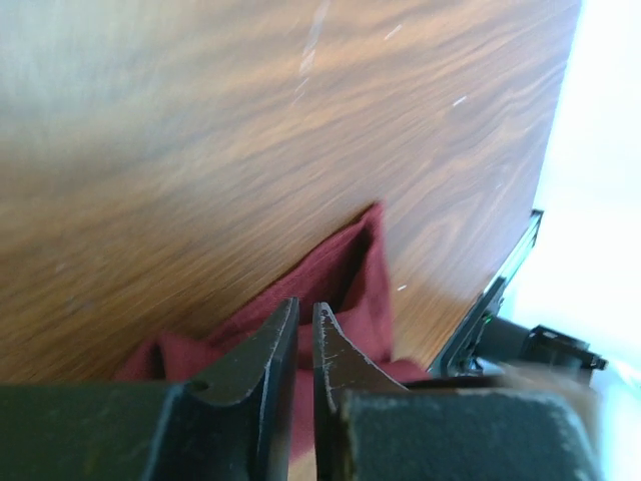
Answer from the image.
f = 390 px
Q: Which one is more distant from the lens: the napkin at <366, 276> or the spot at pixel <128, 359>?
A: the napkin at <366, 276>
